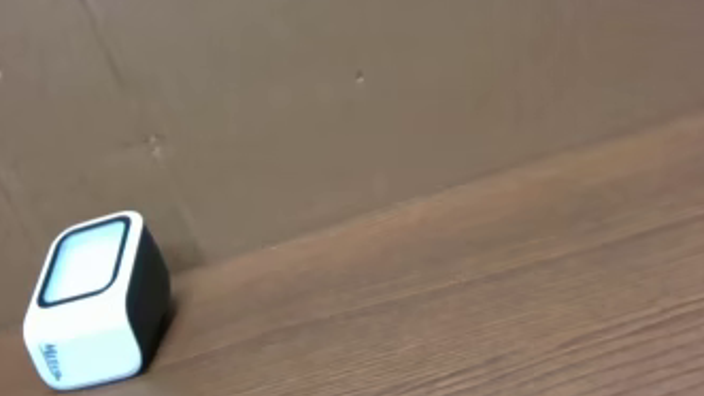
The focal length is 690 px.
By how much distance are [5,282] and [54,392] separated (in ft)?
0.645

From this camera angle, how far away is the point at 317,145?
0.618 m

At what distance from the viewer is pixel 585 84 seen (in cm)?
60.0

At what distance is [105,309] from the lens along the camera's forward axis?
48.9 cm

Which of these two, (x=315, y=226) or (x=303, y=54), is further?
(x=315, y=226)

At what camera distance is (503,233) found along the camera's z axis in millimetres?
523

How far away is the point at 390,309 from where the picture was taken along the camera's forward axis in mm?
476

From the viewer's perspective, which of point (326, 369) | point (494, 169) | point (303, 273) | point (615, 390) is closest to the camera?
point (615, 390)

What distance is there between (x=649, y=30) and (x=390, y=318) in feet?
1.082

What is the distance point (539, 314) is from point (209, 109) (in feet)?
1.104

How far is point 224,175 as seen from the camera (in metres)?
0.628

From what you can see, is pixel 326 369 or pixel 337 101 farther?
pixel 337 101

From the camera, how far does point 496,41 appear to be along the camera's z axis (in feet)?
1.923

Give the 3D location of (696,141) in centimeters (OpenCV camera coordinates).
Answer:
(27.0, -4.3, 55.4)

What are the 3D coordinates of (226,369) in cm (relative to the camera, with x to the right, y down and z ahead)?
(-8.8, 12.0, 47.4)

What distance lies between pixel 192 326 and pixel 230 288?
0.186 feet

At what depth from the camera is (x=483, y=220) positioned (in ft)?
1.809

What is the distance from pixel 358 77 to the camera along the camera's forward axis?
597mm

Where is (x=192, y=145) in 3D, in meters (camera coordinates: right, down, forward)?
(-0.143, -0.046, 0.617)

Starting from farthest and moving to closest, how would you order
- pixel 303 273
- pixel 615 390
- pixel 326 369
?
pixel 303 273 > pixel 326 369 > pixel 615 390

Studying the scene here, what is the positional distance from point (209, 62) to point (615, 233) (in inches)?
13.79

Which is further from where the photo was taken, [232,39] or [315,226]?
[315,226]

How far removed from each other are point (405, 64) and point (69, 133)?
0.303 m
